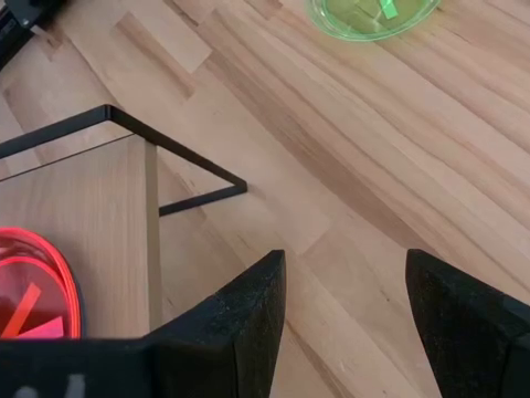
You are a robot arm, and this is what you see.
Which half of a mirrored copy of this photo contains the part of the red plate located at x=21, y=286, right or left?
right
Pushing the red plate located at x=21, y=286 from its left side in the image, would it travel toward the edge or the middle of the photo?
the middle
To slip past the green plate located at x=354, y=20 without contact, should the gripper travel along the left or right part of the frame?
left
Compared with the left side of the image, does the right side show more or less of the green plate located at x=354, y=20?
more
